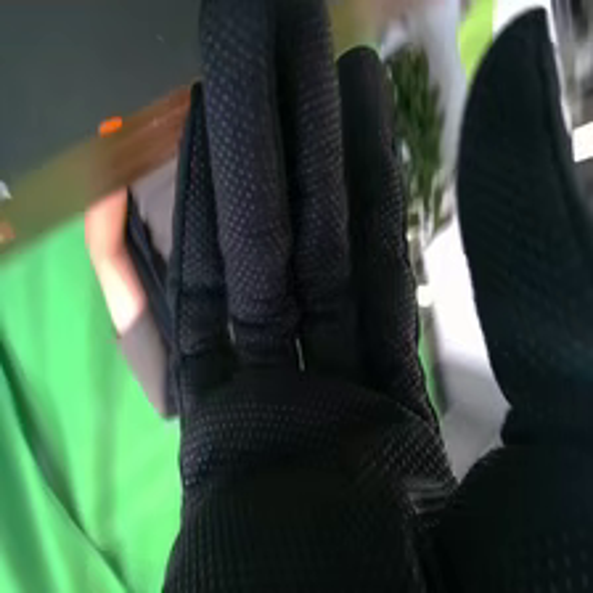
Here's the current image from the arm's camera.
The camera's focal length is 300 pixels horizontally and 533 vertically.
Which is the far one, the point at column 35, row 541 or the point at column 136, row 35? the point at column 35, row 541
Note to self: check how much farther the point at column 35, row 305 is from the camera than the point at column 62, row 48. 95.4 cm
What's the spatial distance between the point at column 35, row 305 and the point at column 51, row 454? 32.1 cm
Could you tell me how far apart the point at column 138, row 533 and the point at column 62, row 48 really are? 131.6 cm
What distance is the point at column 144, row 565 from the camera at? 120.3 cm
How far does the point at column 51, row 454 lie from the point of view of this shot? 111.9 cm
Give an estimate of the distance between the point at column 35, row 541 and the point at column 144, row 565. 37.1 cm
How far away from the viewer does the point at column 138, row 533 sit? 120.4 cm
